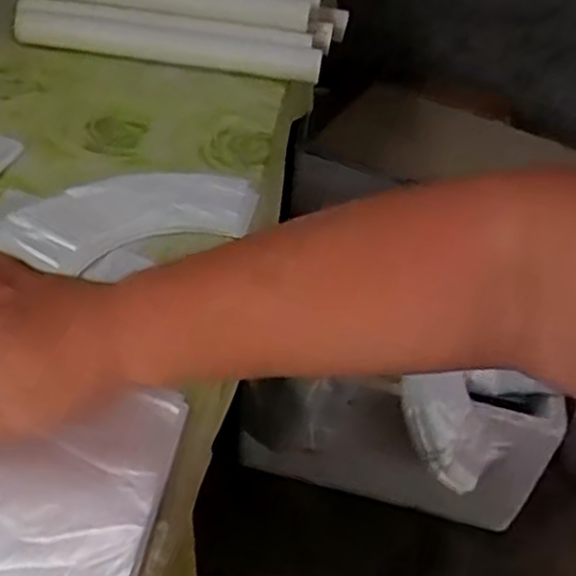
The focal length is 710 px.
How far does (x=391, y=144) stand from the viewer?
4.925 ft

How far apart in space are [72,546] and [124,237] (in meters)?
0.272

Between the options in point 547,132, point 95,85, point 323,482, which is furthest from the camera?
point 547,132

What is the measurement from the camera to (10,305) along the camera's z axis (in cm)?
37.8

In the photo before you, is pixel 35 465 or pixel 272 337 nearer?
pixel 272 337

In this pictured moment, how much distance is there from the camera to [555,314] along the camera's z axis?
337 mm

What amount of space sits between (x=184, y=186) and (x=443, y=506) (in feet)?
2.480

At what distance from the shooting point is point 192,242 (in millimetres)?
593

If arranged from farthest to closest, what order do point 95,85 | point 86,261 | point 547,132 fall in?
point 547,132 → point 95,85 → point 86,261

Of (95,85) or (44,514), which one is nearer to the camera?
(44,514)

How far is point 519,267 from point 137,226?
0.343 m

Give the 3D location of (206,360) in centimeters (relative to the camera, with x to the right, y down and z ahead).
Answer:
(-4.2, 3.7, 36.7)

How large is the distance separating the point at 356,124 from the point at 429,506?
724mm

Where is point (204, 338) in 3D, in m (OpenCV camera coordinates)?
(-0.042, 0.025, 0.358)

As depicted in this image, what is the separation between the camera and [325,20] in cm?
87.1

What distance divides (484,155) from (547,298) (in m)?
1.286

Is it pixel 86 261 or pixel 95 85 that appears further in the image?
pixel 95 85

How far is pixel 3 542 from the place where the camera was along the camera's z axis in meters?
0.376

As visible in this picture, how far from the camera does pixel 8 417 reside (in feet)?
1.237

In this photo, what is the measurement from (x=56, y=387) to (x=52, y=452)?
0.067 meters

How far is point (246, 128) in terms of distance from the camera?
0.757 meters

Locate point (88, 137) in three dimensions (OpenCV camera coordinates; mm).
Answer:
(-198, -149, 691)

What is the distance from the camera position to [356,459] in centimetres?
111.5
